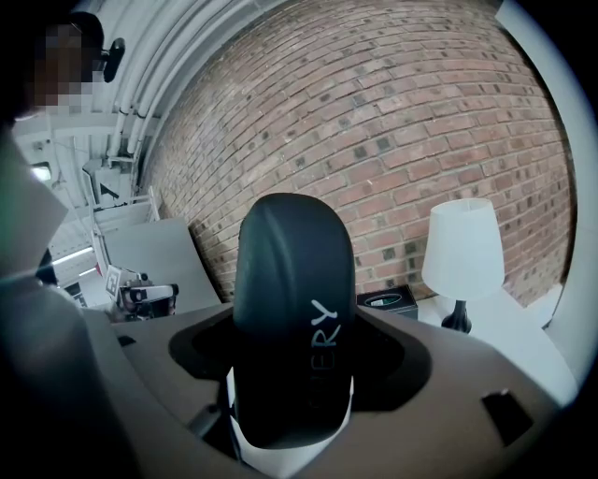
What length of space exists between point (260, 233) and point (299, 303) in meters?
0.042

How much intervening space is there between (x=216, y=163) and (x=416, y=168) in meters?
0.884

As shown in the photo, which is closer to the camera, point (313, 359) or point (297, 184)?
point (313, 359)

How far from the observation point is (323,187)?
479 millimetres

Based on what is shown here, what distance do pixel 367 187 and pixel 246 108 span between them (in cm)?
64.3

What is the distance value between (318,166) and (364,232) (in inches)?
11.13

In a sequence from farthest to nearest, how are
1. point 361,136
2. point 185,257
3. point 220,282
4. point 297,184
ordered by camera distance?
1. point 220,282
2. point 185,257
3. point 297,184
4. point 361,136

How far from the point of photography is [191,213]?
832 mm

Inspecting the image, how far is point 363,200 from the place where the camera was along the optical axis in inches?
17.40

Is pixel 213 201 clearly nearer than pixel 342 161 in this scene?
No

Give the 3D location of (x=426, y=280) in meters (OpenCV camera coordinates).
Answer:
(0.311, 0.108, 0.269)

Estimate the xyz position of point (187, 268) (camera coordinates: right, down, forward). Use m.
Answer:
(-0.677, 0.190, 0.704)

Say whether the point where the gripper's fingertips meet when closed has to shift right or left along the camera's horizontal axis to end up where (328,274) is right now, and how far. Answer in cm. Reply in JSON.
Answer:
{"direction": "right", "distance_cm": 2.2}

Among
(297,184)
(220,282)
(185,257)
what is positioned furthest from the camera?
(220,282)

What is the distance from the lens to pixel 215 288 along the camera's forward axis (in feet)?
3.087

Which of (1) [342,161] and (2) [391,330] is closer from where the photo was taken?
(2) [391,330]

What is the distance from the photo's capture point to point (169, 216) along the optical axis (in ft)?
3.291

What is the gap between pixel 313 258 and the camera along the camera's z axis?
0.073 meters

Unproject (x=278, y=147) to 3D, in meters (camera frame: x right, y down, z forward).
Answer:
(-0.083, -0.350, 0.497)

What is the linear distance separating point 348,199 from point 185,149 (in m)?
1.105

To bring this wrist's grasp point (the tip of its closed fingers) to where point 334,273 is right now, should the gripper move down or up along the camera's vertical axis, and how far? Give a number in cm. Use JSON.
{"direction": "up", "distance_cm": 3.3}

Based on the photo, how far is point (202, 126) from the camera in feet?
2.033

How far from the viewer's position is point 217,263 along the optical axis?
2.750 ft

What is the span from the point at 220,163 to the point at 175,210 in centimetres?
70.4

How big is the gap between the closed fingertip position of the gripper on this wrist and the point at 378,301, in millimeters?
467

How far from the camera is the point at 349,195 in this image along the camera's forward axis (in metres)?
0.453

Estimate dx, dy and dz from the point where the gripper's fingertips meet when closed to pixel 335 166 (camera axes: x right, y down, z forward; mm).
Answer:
(129, -293, 338)
